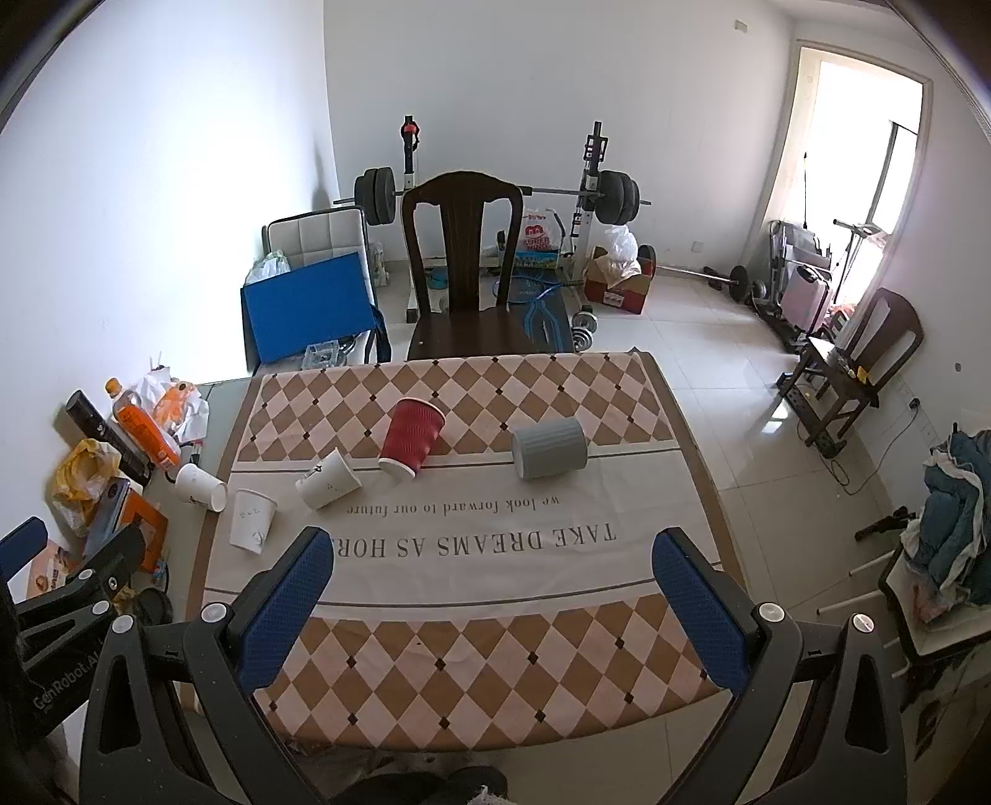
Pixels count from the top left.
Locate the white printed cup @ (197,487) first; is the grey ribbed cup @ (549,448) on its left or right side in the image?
right
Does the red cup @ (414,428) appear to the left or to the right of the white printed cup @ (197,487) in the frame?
right
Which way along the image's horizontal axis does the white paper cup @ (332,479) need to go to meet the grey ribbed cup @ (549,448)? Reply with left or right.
right
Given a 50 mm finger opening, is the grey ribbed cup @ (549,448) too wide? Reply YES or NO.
YES
